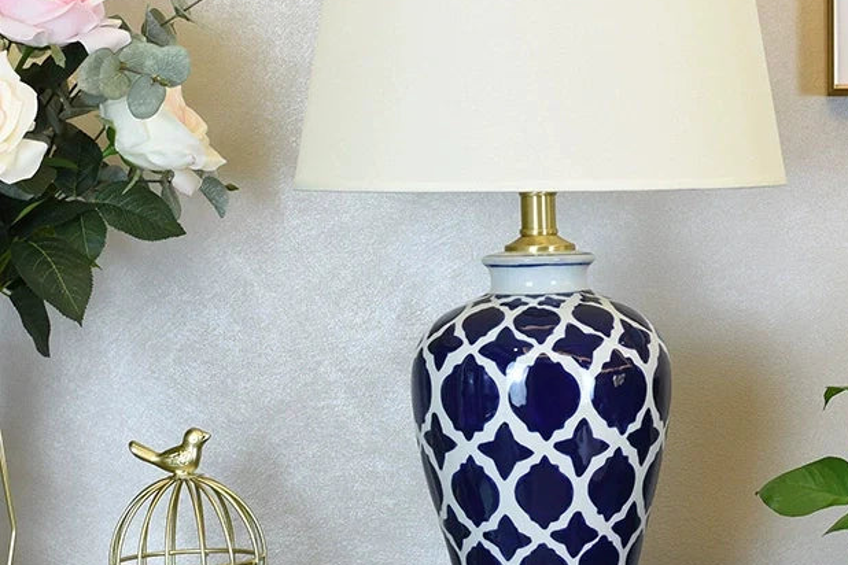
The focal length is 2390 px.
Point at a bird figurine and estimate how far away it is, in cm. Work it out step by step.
Location: (176, 454)
Edge pixels: (139, 458), (201, 450)
Size in pixels = √((201 - 139)² + (458 - 450)²) = 63 px
Real size ≈ 4.3 cm
Depth = focal length · real size / size in pixels = 2390 · 4.3 / 63 = 163.1 cm
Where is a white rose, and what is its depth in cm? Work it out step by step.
Location: (165, 140)
Edge pixels: (100, 106), (216, 167)
Size in pixels = √((216 - 100)² + (167 - 106)²) = 131 px
Real size ≈ 8.8 cm
Depth = focal length · real size / size in pixels = 2390 · 8.8 / 131 = 160.5 cm
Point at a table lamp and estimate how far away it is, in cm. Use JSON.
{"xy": [544, 104], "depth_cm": 149.2}
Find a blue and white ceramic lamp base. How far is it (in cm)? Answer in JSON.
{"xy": [544, 480], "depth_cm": 156.8}
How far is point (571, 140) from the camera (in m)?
1.491
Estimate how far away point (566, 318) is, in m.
1.584
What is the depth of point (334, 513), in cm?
184.5
